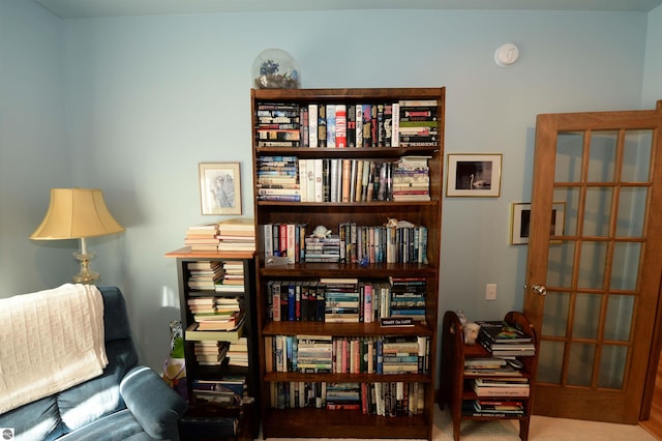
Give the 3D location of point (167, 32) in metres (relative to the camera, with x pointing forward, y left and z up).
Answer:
(1.79, 1.09, 1.25)

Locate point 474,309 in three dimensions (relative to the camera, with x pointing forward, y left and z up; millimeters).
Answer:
(1942, -1038, -641)

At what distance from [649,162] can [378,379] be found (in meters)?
2.13

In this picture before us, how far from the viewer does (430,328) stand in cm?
160

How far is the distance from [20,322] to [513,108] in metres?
3.00

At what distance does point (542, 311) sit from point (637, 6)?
6.53ft

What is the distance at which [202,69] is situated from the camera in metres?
1.81

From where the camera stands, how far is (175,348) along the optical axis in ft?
6.09

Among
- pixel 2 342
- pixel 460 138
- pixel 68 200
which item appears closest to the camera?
pixel 2 342

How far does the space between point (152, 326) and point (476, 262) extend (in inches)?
96.2

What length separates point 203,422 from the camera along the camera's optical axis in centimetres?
145

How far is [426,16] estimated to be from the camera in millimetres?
1738

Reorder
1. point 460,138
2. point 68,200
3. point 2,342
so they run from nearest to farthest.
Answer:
1. point 2,342
2. point 68,200
3. point 460,138

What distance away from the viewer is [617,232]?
1708 millimetres

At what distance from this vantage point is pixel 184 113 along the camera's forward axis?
1846 millimetres

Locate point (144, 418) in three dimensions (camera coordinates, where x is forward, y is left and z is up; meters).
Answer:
(1.25, 0.87, -0.92)

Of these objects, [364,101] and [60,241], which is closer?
[364,101]

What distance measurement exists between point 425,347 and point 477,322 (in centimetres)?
48

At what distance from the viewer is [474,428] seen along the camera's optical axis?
176 cm

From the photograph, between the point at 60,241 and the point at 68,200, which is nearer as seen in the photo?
the point at 68,200

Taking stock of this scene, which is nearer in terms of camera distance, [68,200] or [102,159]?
[68,200]

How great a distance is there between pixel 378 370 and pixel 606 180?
1.87 metres

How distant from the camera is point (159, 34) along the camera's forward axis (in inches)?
70.5
